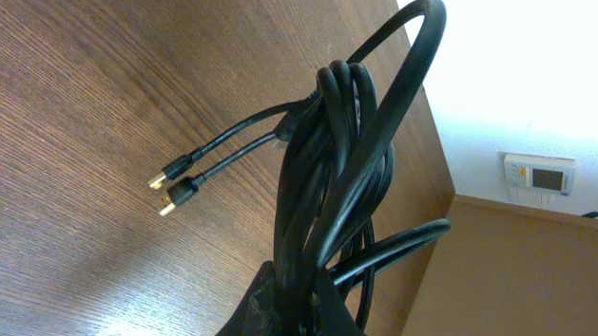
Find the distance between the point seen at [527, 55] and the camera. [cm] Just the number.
49.5
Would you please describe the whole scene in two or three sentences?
A looped bundle of black cable runs up the middle of the view, with two metal-tipped plugs sticking out to its left. Beneath it is a brown surface with a wood-grain pattern. On the right there is a plain tan panel, a small white device with a dark display, and a pale area behind them.
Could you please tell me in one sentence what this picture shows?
A bundle of black cable with two metal-tipped plugs is seen above a brown wood-grain surface, with a tan panel and a small white device off to the right.
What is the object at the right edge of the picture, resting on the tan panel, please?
A small white device with a dark display
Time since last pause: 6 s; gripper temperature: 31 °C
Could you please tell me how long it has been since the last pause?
6 s
